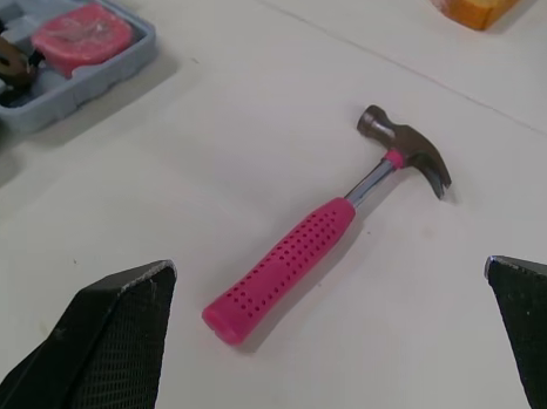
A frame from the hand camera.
Operator: Estimate the distance that separates the thin metal rod at (385,169) and the pink perforated handle at (238,309).
Robot: 12.7 cm
Operator: How wide is the pink perforated handle from the gripper's point of view?
Robot: 2.1 cm
Operator: What distance separates the thin metal rod from the camera?
Robot: 27.8 cm
